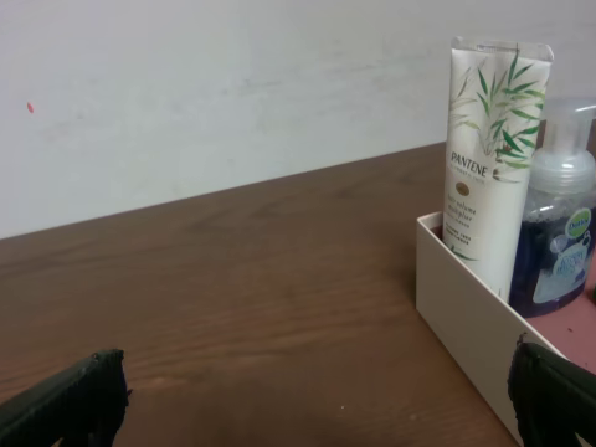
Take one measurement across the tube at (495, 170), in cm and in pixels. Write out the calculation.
True size ≈ 5.1 cm
Endpoints: (446, 166), (528, 173)
Size in pixels = √((528 − 446)² + (173 − 166)²) = 82 px
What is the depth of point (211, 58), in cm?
52.8
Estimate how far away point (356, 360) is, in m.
0.311
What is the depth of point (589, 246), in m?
0.299
